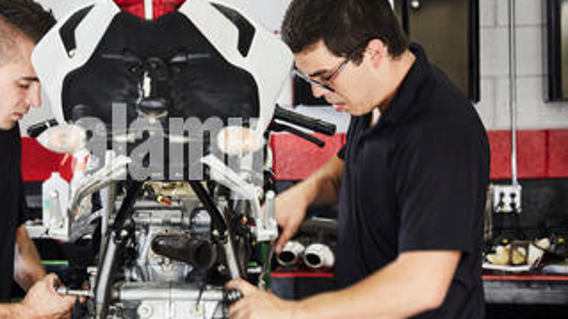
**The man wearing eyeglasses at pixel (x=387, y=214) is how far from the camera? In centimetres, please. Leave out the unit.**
271

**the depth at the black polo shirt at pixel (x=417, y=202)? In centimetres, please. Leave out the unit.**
252

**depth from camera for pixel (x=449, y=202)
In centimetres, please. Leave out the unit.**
250

